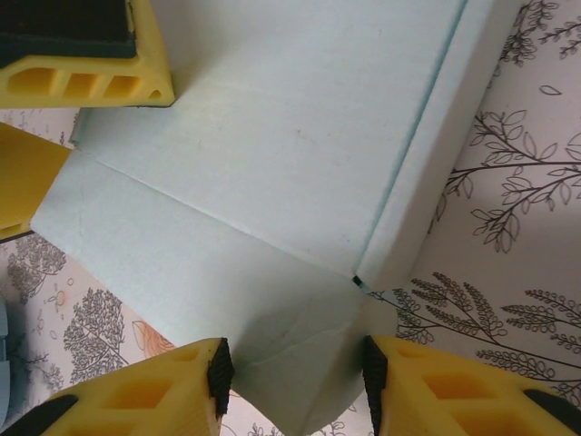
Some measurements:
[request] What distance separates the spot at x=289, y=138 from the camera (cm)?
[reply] The spot at x=289, y=138 sits about 10.0 cm away.
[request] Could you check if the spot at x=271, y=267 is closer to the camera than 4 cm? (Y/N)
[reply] N
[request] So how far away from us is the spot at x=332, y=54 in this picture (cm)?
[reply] Its depth is about 9.7 cm.
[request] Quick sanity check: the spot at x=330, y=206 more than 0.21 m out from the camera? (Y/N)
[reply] N
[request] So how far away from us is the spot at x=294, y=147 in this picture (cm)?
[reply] Depth: 9.9 cm.
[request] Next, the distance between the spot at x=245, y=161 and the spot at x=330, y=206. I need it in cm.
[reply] Looks like 3.2 cm.
